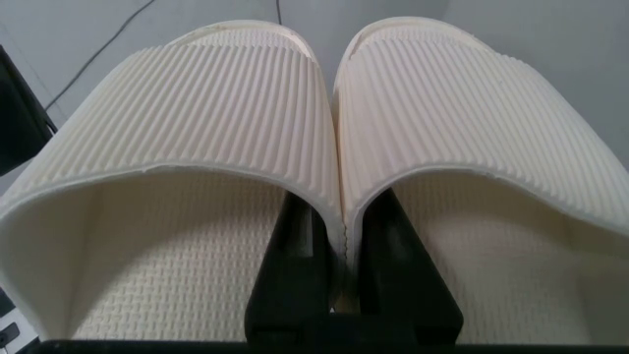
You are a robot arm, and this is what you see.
[request] Is it more than 0.27 m from the camera to the spot at (546, 71)? Yes or no?
[reply] Yes
